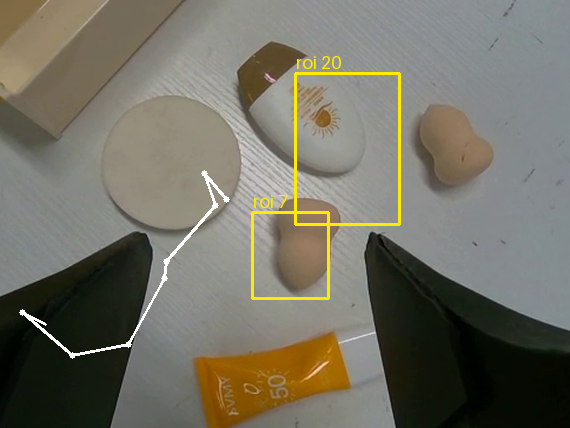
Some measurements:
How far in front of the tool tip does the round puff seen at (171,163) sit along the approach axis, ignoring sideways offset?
Approx. 121 millimeters
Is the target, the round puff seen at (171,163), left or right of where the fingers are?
Left
